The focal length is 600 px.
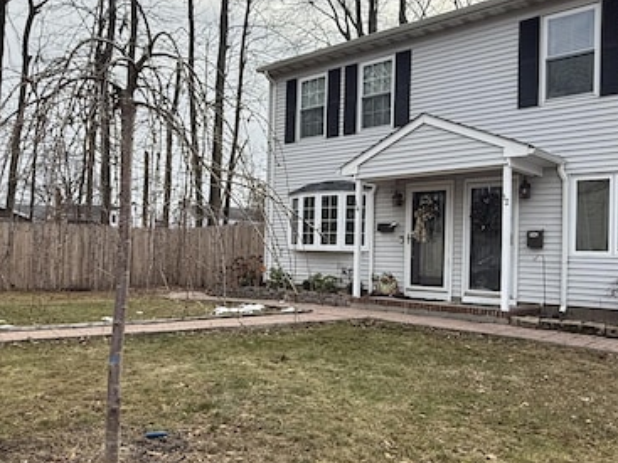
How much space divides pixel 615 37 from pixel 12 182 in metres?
8.39

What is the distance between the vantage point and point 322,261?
12190mm

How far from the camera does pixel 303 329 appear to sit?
7.98 meters

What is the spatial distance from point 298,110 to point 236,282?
3.90 meters

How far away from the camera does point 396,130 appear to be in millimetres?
10607

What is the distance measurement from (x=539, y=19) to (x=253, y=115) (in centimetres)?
766

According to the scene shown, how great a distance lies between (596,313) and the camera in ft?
27.9

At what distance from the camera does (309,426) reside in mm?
3749

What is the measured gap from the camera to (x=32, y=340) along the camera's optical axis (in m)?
6.53

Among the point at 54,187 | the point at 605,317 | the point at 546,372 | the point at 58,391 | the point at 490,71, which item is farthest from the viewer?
the point at 490,71

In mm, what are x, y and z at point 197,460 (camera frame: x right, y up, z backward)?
(-586, -1211, -3162)

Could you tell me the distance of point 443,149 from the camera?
30.9ft

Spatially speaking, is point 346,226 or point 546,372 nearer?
point 546,372

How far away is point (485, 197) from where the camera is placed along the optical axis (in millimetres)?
9790

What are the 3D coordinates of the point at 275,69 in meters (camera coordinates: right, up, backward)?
(-0.72, 3.51, -13.16)

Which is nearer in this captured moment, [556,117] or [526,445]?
[526,445]

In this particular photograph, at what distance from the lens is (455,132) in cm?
928

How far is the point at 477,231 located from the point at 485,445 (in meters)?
6.70

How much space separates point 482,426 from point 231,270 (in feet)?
28.8

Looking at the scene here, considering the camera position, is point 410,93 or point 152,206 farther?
point 410,93

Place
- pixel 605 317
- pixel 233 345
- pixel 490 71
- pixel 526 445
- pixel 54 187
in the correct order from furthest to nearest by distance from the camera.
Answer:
pixel 490 71
pixel 605 317
pixel 233 345
pixel 526 445
pixel 54 187

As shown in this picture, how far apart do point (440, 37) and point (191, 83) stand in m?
8.65

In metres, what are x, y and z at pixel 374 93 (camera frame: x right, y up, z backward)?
(1.27, 2.66, -11.65)
